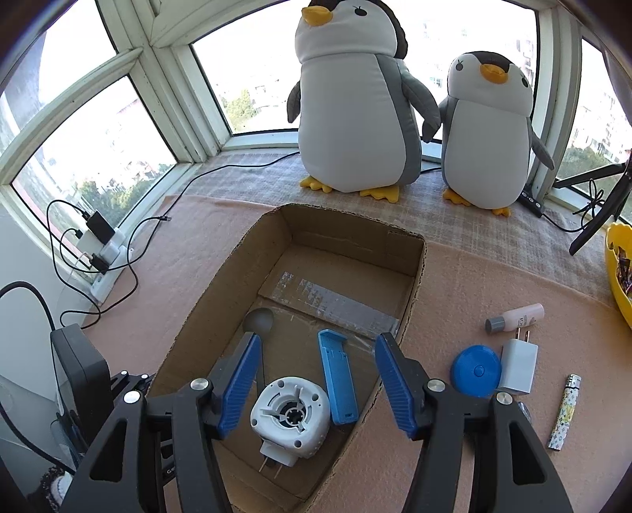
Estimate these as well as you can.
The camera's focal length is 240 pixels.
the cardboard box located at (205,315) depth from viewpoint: 216 millimeters
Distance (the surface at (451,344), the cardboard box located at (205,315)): 236 millimeters
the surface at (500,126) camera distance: 172 millimeters
